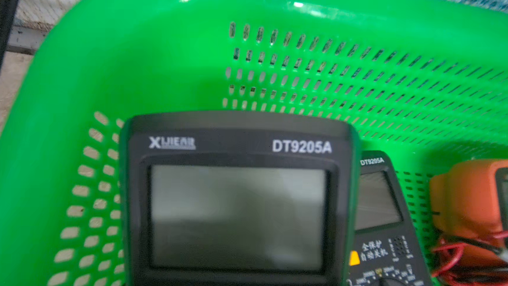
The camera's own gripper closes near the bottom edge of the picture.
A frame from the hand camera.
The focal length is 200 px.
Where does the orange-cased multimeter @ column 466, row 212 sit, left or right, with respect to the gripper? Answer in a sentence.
For alignment with the orange-cased multimeter @ column 466, row 212, the direction of travel is right.
